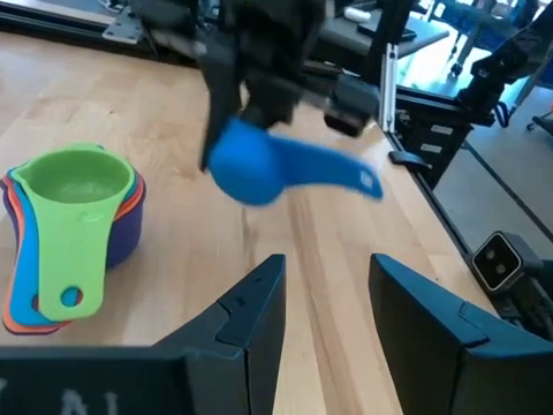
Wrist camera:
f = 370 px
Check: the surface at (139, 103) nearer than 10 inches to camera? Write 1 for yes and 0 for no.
0
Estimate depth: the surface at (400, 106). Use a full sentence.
From where the picture was taken, the surface at (400, 106) is about 27.7 inches away.
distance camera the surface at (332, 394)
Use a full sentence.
The estimated depth of the surface at (332, 394) from the camera is 9.5 inches.
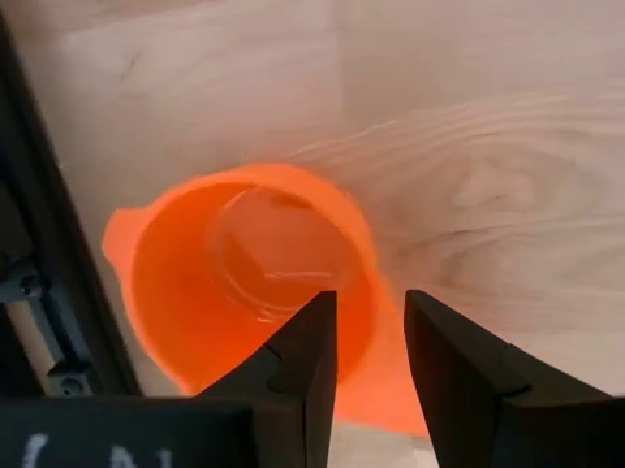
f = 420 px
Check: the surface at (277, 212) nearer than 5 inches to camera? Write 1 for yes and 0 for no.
0
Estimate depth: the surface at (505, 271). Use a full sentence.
From where the picture was taken, the surface at (505, 271) is about 6.3 inches away.
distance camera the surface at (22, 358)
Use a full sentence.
The estimated depth of the surface at (22, 358) from the camera is 8.0 inches.
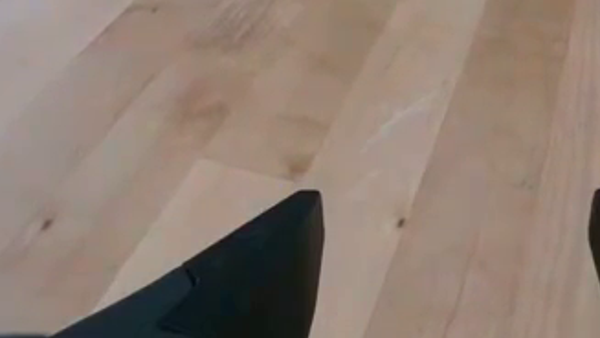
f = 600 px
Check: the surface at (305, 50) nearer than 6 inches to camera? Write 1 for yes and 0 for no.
0
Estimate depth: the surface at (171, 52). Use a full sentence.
From where the picture was taken, the surface at (171, 52) is about 12.4 inches away.
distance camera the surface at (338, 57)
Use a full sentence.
The estimated depth of the surface at (338, 57) from the camera is 11.7 inches.
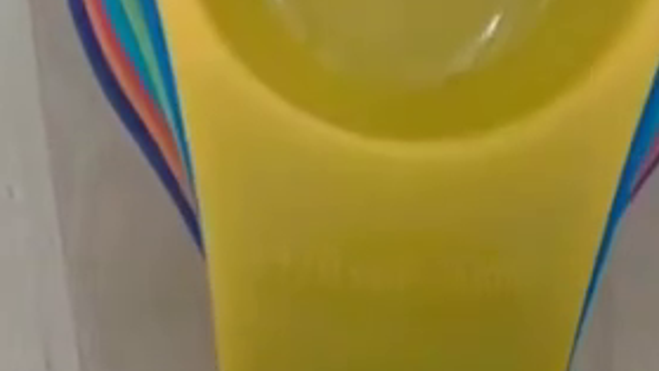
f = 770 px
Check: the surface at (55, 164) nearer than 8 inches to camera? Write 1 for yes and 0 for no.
1
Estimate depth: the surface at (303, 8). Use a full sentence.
From where the picture was taken, the surface at (303, 8) is about 3.1 inches away.
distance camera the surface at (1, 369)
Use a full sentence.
The estimated depth of the surface at (1, 369) from the camera is 5.9 inches.
